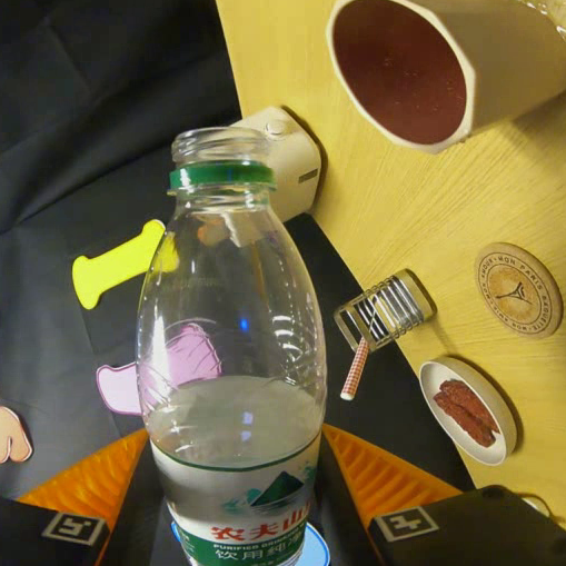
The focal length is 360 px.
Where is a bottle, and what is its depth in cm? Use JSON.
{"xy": [234, 355], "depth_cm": 9.8}
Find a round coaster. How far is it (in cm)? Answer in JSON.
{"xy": [519, 289], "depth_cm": 24.7}
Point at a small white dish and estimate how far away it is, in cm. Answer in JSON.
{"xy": [468, 410], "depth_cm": 43.5}
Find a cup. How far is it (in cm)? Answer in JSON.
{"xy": [445, 66], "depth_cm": 13.2}
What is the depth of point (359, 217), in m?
0.505
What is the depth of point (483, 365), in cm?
37.4
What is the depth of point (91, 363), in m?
0.778
